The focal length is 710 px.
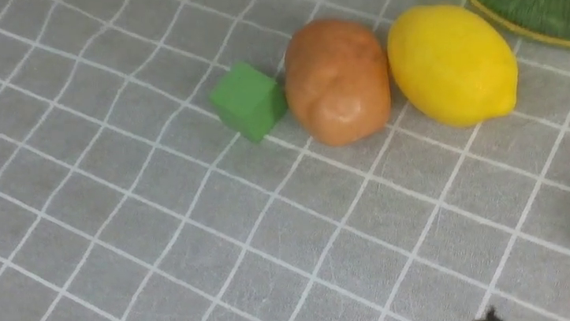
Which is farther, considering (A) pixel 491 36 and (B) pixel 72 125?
(B) pixel 72 125

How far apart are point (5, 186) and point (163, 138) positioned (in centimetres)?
11.9

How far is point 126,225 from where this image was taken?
0.477 metres

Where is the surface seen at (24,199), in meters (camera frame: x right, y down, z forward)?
(-0.182, 0.028, 0.502)

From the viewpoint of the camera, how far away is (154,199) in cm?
48.3

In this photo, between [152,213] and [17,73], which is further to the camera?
[17,73]

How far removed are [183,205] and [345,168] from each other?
111 millimetres

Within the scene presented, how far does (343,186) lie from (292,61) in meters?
0.086

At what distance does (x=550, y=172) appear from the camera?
43.8cm

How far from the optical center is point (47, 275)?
0.471 metres

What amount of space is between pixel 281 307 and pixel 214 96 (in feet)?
0.477

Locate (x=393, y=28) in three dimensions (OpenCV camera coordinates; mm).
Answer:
(68, -83, 457)

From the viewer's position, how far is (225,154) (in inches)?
19.21

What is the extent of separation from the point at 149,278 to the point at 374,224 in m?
0.147

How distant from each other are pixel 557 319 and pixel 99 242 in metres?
0.288

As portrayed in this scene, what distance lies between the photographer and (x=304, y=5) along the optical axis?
0.536 metres

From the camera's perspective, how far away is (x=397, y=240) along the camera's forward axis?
0.436 m

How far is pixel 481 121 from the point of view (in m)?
0.442

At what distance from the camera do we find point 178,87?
1.712 feet

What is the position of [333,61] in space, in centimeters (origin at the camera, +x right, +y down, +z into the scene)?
(3.0, -6.0, 43.6)
